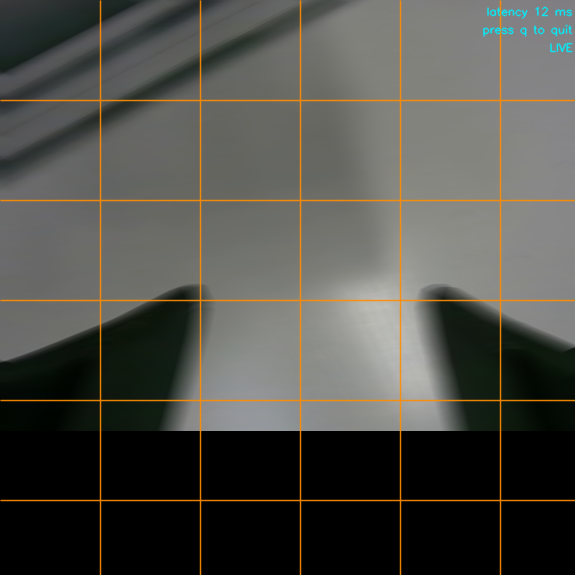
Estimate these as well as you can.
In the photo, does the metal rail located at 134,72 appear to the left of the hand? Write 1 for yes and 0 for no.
1

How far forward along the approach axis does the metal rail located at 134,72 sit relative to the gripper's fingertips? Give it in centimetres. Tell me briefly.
Close to 11.2 cm.

